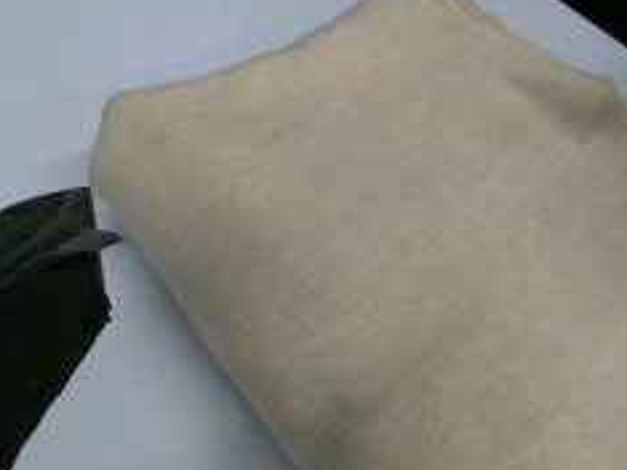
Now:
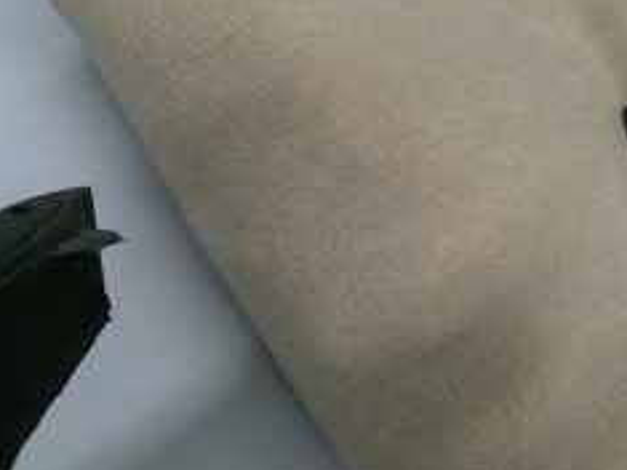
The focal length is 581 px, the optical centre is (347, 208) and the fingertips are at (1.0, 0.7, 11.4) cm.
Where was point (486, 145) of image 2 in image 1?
[397, 259]
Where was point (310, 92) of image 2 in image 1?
[270, 237]
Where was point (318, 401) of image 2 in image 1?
[297, 455]
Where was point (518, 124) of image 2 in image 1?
[423, 238]
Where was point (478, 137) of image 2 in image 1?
[391, 254]
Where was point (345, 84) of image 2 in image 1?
[294, 228]
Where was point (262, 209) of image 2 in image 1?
[245, 322]
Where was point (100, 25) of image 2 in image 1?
[126, 203]
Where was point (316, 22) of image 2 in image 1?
[272, 186]
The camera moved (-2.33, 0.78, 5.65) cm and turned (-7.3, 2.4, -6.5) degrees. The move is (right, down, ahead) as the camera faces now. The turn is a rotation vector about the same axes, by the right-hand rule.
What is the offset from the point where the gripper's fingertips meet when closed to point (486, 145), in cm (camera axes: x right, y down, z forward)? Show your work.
Same point in image 1: (397, 259)
Lens distortion: small
Corrected for the turn = (397, 259) rotated by (7.3, -2.4, 6.5) degrees = (371, 189)
Parallax in x = 371 − 486 = -115 px
Pixels from centre = 371 − 347 = 24 px
Depth = (focal length × move right − pixels from centre × move ahead) ÷ parallax = (581 × (-2.33) − 24 × 5.65) ÷ (-115) = (-1353.73 − 135.6) ÷ (-115) = -1489.33 ÷ (-115) = 13.0 cm
Right of the camera = (x − centre x) × depth ÷ focal length = (486 − 347) × 13.0 ÷ 581 = 3.1 cm
Down from the camera = (y − centre y) × depth ÷ focal length = (145 − 208) × 13.0 ÷ 581 = -1.4 cm
Offset = (right, down, depth) − fingertips = (3.1, -1.4, 13.0) − (1.0, 0.7, 11.4) = (2.1, -2.1, 1.6) cm
Is that point where the fingertips would close? no
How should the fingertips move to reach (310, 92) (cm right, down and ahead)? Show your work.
Same point in image 1: (270, 237)
Lens distortion: small
Corrected for the turn = (270, 237) rotated by (7.3, -2.4, 6.5) degrees = (246, 153)
Parallax in x = 246 − 310 = -64 px
Pixels from centre = 246 − 347 = -101 px
Depth = (focal length × move right − pixels from centre × move ahead) ÷ parallax = (581 × (-2.33) − (-101) × 5.65) ÷ (-64) = (-1353.73 − (-570.65)) ÷ (-64) = -783.08 ÷ (-64) = 12.2 cm
Right of the camera = (x − centre x) × depth ÷ focal length = (310 − 347) × 12.2 ÷ 581 = -0.8 cm
Down from the camera = (y − centre y) × depth ÷ focal length = (92 − 208) × 12.2 ÷ 581 = -2.4 cm
Offset = (right, down, depth) − fingertips = (-0.8, -2.4, 12.2) − (1.0, 0.7, 11.4) = (-1.8, -3.1, 0.8) cm
Is that point where the fingertips would close? no
